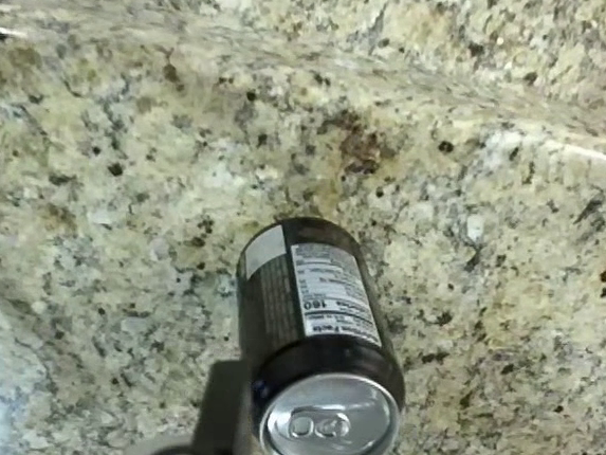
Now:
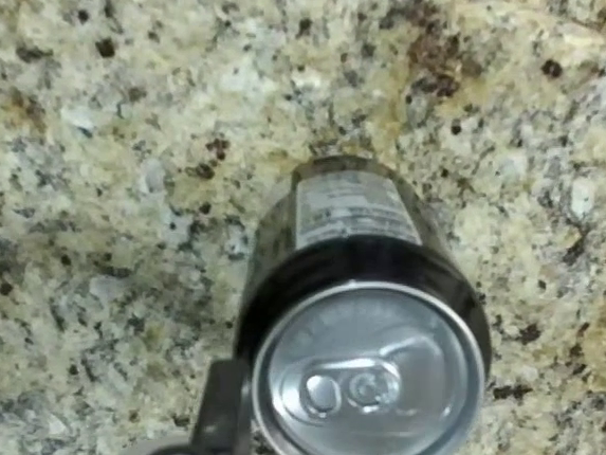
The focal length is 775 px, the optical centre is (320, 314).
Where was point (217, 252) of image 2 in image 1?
[212, 293]
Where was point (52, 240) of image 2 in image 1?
[90, 299]
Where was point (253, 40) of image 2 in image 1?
[225, 152]
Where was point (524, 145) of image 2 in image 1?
[429, 198]
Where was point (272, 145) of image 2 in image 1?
[245, 219]
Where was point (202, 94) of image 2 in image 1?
[191, 192]
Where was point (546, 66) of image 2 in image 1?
[441, 145]
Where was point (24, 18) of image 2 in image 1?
[52, 156]
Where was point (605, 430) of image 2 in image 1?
[503, 373]
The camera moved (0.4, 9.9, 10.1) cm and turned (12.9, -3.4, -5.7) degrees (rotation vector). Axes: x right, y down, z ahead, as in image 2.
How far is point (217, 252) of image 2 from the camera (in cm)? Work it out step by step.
Same point in image 1: (212, 293)
Lens distortion: small
Without the rotation = (212, 293) rotated by (-12.9, 3.4, 5.7) degrees = (251, 460)
Parallax in y = 460 - 252 = 208 px
Pixels from centre = 460 - 314 = 146 px
Depth = (focal length * move down - pixels from centre * move ahead) / parallax = (775 * 9.9 - 146 * 10.1) / 208 = (7672.5 - 1474.6) / 208 = 6197.9 / 208 = 29.8 cm
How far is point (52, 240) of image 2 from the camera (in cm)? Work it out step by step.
Same point in image 1: (90, 299)
Lens distortion: small
Without the rotation = (90, 299) rotated by (-12.9, 3.4, 5.7) degrees = (130, 454)
Parallax in y = 454 - 240 = 214 px
Pixels from centre = 454 - 314 = 140 px
Depth = (focal length * move down - pixels from centre * move ahead) / parallax = (775 * 9.9 - 140 * 10.1) / 214 = (7672.5 - 1414) / 214 = 6258.5 / 214 = 29.2 cm
